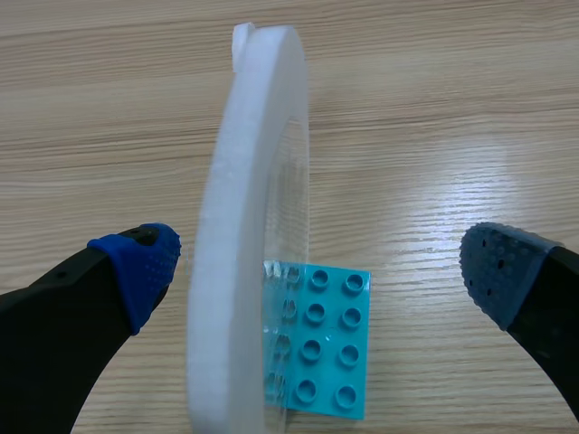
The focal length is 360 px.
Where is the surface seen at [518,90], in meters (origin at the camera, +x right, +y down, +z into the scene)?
(0.158, -0.094, 0.245)

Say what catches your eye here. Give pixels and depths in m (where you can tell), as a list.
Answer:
- cyan studded brick (331, 340): 0.156 m
- white oval leaf card (240, 245)

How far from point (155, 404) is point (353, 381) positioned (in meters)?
0.098

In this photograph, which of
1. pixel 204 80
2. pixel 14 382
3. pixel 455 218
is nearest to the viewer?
pixel 14 382

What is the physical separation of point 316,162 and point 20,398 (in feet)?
0.643

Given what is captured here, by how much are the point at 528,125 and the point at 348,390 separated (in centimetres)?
20.5

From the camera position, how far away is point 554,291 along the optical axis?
0.079 meters

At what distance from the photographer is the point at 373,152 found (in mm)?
231

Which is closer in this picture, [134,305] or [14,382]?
[14,382]

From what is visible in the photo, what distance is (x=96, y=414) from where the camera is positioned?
172 mm

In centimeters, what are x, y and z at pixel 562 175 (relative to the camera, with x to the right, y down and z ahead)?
(16.1, -2.9, 21.0)

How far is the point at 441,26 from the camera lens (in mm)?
286

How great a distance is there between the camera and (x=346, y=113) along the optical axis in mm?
250

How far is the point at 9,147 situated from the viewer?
0.262 meters

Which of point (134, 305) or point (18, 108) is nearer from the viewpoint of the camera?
point (134, 305)

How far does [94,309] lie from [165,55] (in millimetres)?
282

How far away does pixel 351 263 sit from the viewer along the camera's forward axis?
0.196 metres

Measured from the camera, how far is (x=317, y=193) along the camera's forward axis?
0.725ft
